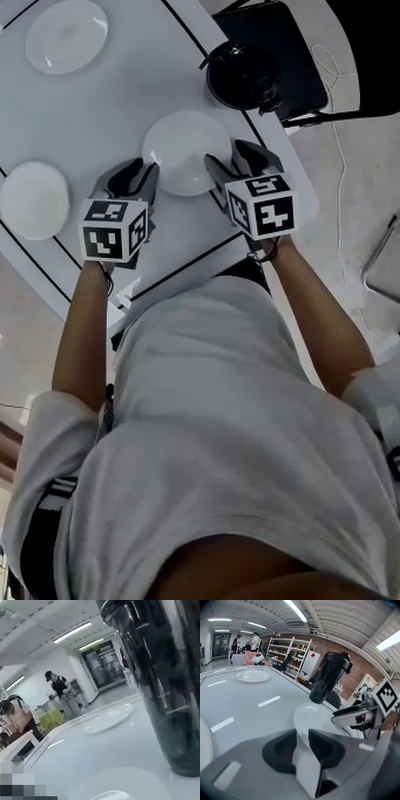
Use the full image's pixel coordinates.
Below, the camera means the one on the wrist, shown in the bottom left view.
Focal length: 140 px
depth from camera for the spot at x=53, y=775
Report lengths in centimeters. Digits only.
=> 28.3
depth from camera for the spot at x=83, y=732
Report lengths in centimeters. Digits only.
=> 44.3
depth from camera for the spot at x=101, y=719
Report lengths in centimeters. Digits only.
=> 47.5
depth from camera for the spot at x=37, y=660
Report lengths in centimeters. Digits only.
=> 608.2
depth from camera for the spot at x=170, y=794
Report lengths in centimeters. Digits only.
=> 10.4
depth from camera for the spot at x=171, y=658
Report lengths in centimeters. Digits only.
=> 9.1
